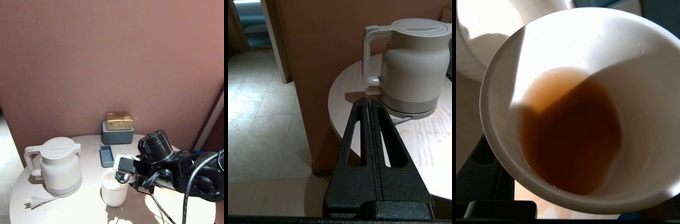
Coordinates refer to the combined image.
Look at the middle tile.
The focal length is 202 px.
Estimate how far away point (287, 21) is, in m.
0.658
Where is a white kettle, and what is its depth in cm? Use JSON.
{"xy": [412, 62], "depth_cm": 38.6}
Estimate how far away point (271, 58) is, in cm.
228.7
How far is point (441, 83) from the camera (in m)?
0.435
